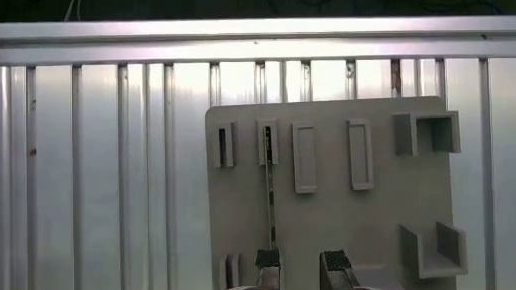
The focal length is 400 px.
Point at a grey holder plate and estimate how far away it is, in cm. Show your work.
Position in the image: (362, 177)
Opposite edges: (211, 230), (451, 218)
Apparent size = √((451 - 211)² + (230 - 218)²) = 240 px
Actual size ≈ 20.6 cm
Distance from the camera = focal length × actual size / apparent size = 400 × 20.6 / 240 = 34.3 cm
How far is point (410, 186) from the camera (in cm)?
33.8
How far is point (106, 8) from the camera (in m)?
1.168
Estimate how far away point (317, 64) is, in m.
0.348
